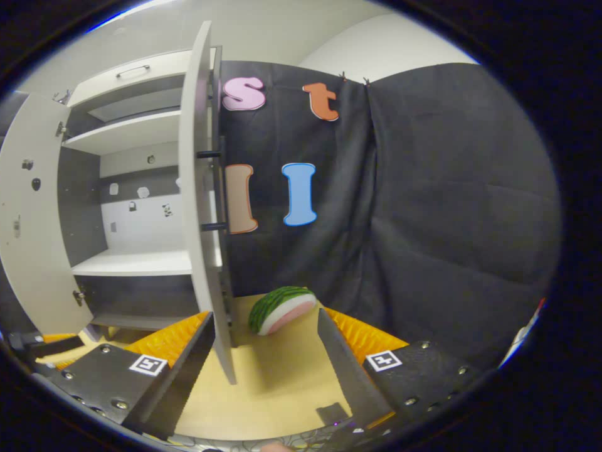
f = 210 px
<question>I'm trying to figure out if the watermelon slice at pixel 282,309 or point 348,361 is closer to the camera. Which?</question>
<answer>Point 348,361</answer>
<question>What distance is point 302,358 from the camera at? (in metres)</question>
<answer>0.591 m</answer>
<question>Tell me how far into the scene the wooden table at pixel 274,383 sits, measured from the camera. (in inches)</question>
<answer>18.2 in</answer>
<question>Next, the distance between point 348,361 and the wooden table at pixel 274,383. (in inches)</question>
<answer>25.0 in</answer>
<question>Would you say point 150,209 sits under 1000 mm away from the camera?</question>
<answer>Yes</answer>
